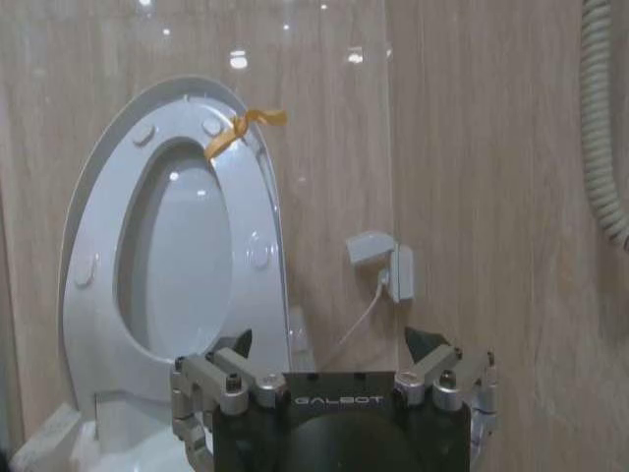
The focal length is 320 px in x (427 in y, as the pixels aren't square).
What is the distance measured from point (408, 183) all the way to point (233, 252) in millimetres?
478

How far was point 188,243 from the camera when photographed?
0.596 meters

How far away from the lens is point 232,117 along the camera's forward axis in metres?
0.586

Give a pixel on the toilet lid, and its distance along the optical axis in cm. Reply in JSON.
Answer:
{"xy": [108, 256], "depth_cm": 53.0}

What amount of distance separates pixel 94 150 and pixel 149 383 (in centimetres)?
33.5

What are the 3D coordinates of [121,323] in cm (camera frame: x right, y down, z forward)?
(-32.6, 10.4, 51.7)

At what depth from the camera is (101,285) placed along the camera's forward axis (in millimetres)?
519

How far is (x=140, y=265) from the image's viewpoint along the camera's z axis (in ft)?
1.872

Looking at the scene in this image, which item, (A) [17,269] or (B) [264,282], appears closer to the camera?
(B) [264,282]

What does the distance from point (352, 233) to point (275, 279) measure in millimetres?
364

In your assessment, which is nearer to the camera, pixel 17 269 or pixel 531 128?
pixel 531 128

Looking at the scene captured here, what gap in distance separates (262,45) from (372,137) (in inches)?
13.84

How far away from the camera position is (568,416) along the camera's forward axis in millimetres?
320

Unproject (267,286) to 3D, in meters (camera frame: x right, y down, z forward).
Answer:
(-0.082, 0.058, 0.517)

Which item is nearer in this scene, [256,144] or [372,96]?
[256,144]

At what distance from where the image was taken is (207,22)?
847 mm

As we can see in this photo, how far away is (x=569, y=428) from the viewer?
0.319 meters

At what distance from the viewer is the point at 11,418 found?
0.796 m
